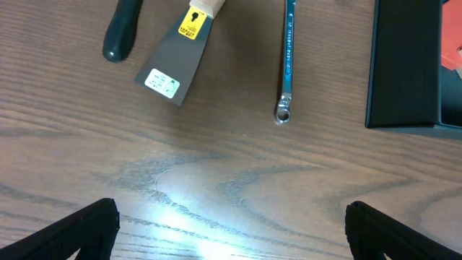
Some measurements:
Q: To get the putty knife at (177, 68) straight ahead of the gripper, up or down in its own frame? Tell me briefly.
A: The gripper should go up.
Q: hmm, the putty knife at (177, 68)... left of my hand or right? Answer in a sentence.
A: From the hand's current position, the putty knife at (177, 68) is to the left.
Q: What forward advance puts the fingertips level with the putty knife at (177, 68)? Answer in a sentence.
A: The forward offset of the putty knife at (177, 68) from the gripper's fingertips along the gripper's axis is 0.162 m.
